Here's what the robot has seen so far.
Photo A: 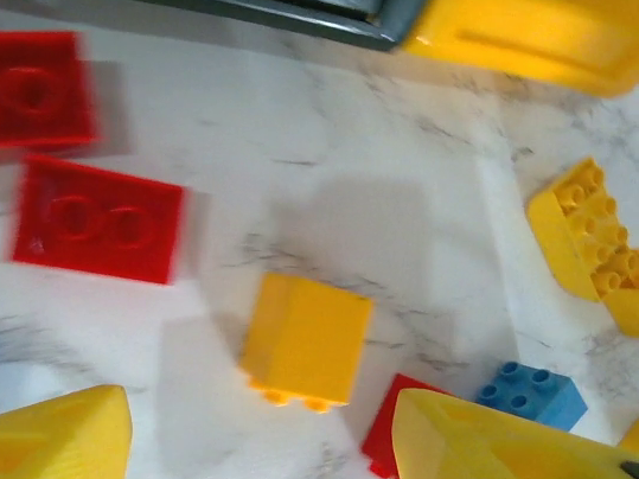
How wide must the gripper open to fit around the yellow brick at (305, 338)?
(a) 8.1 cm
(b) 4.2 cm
(b) 4.2 cm
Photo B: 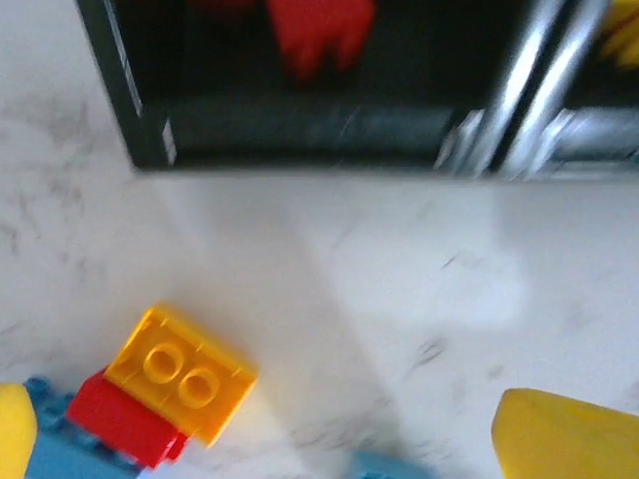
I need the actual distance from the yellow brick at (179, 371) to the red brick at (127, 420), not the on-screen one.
2.5 cm.
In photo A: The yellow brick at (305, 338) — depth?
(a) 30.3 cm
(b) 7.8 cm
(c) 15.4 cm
(c) 15.4 cm
